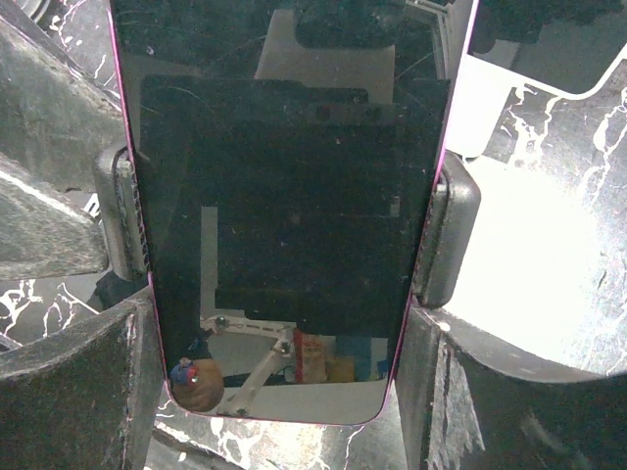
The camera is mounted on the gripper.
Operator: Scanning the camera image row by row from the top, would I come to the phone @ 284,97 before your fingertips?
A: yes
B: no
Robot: A
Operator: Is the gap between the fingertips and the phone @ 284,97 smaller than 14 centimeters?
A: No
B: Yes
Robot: B
